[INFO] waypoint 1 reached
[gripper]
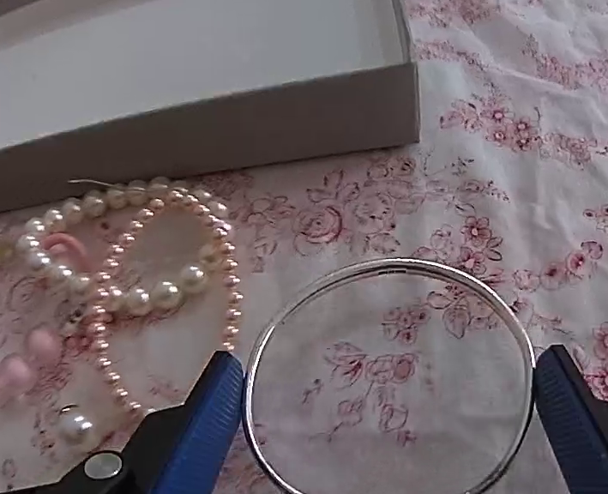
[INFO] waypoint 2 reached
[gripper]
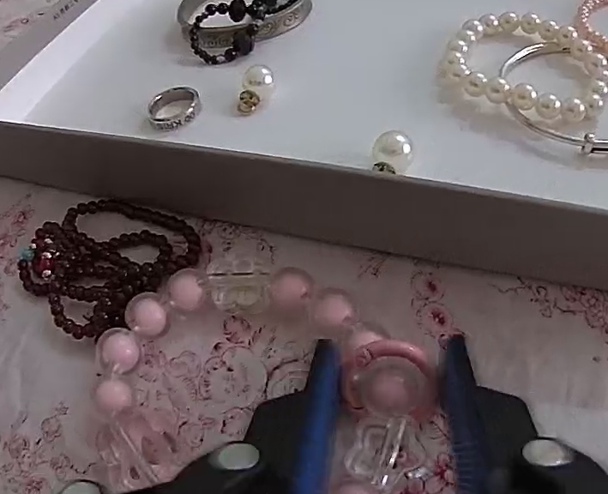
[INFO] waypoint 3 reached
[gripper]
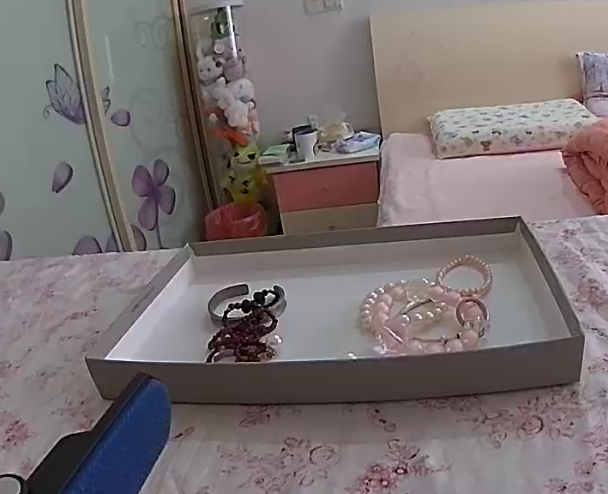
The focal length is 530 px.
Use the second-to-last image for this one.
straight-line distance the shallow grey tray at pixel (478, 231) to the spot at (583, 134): 0.077 m
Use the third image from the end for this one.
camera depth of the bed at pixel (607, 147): 0.164 m
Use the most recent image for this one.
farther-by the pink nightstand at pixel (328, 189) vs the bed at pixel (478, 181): 0.567 m
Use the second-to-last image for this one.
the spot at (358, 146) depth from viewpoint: 0.175 m
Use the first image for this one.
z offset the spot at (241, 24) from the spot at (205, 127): 0.089 m
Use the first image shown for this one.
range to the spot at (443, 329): 0.138 m
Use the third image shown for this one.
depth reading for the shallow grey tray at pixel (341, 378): 0.301 m
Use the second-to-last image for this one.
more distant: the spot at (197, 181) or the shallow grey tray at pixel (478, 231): the spot at (197, 181)
